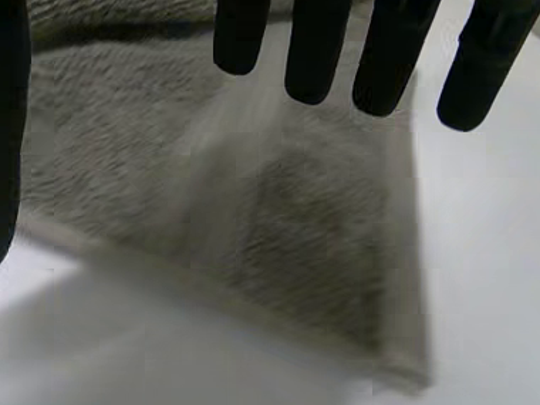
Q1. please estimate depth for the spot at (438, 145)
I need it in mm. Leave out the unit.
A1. 302

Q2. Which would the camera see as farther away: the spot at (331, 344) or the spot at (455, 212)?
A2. spot at (455, 212)

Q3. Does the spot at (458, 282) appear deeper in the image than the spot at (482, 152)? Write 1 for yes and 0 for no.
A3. 0

